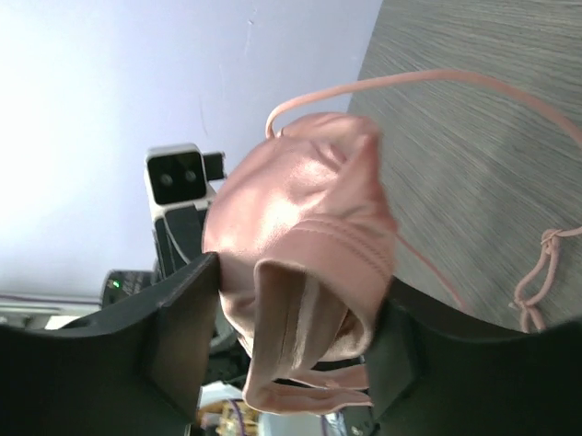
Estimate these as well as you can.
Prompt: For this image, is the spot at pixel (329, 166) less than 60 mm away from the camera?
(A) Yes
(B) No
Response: (B) No

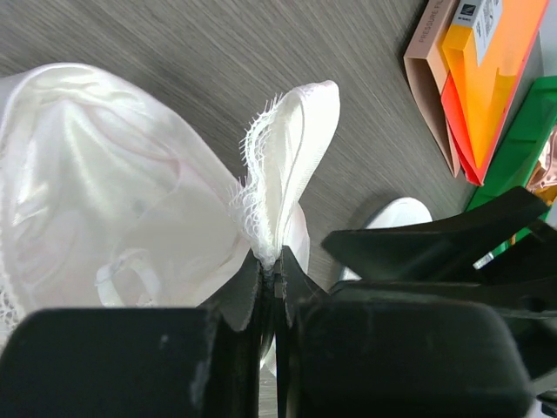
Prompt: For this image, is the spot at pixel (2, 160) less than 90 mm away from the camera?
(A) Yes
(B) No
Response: (B) No

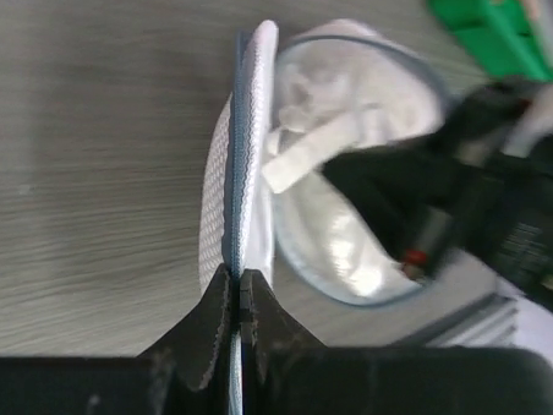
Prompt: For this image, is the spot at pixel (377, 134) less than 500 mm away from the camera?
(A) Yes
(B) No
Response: (A) Yes

